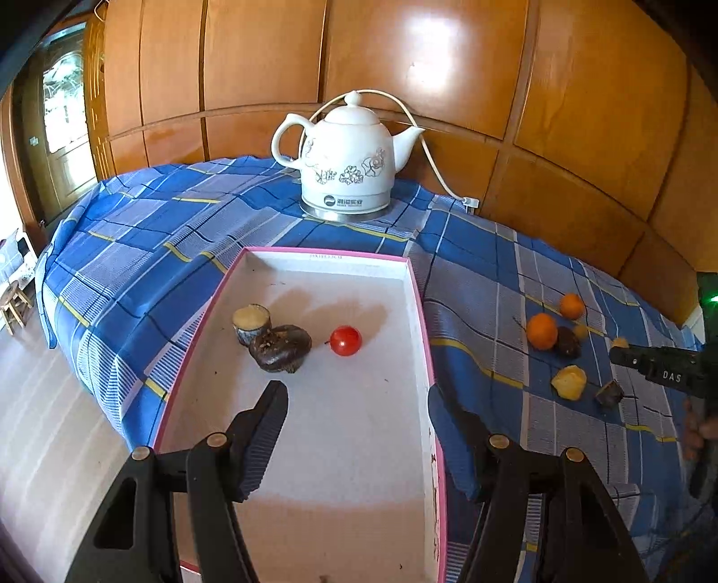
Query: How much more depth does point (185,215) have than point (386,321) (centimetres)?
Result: 13.7cm
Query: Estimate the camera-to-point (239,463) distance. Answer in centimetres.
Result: 6.5cm
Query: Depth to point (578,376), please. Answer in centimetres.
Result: 21.0cm
